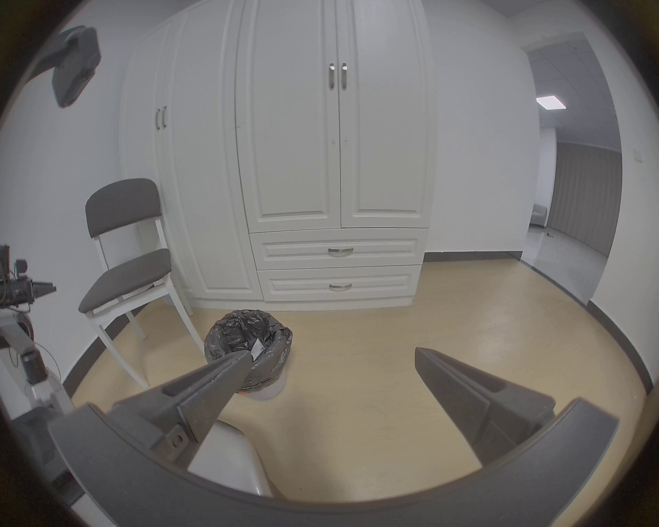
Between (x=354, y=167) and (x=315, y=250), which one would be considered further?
(x=315, y=250)

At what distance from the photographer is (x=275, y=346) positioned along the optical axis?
454 mm

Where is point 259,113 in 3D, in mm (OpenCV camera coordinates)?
(-262, -561, 513)

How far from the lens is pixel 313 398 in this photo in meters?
0.518

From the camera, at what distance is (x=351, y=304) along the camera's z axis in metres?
0.910

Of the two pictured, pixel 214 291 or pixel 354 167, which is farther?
pixel 214 291

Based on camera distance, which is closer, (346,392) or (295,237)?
(346,392)

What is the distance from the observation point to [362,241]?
74.9 cm

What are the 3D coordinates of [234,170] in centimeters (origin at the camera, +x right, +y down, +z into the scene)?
(-37.8, -37.5, 60.6)

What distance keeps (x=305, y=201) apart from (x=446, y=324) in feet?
2.903

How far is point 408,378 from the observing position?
556 millimetres

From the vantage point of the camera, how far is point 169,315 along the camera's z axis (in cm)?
85.3

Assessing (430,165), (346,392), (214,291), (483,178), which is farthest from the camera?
(483,178)

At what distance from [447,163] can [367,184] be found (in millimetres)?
892

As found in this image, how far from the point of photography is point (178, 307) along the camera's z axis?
1.710 ft

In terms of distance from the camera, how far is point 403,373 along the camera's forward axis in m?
0.578

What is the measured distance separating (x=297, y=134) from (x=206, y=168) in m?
0.401

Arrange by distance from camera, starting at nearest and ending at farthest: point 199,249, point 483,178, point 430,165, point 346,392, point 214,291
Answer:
point 346,392, point 430,165, point 199,249, point 214,291, point 483,178

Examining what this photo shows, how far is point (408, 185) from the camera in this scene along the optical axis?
25.27 inches

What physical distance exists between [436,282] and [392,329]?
0.583m

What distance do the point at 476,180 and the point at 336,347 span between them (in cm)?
153.7

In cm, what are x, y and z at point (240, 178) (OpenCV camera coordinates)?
(-35.8, -34.2, 62.4)

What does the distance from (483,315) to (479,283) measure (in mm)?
395
